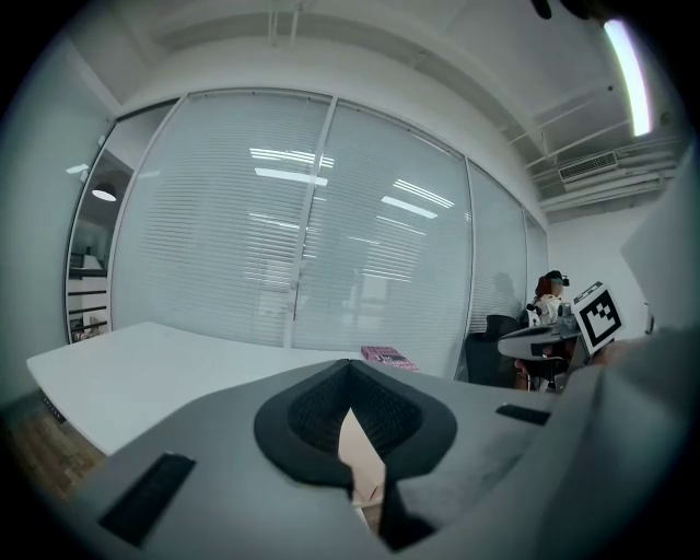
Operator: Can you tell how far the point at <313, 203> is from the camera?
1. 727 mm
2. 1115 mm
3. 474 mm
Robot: 1
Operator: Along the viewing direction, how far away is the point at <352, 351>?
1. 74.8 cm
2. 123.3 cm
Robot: 1
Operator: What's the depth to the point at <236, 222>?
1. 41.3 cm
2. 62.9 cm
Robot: 2
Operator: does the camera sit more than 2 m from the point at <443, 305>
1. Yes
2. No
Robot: 2
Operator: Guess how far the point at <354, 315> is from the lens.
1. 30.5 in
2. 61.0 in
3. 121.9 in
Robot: 1
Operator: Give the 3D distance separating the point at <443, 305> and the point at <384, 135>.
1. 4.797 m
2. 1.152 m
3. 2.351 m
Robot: 2
